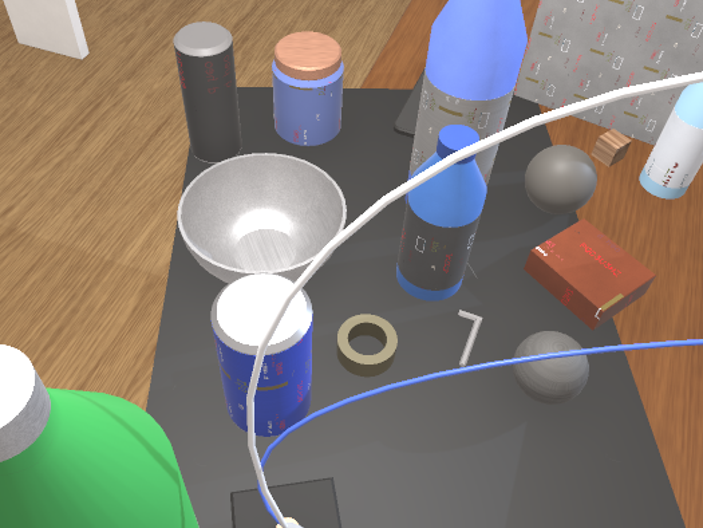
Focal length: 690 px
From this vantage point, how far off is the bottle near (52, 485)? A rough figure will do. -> 21 cm.
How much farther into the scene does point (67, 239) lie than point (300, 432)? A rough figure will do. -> 117 cm.
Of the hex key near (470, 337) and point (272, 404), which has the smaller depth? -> Point (272, 404).
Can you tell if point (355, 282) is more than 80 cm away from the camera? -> No.
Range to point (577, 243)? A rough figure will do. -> 63 cm.
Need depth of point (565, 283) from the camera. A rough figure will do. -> 60 cm.
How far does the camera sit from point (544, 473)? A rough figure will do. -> 51 cm.
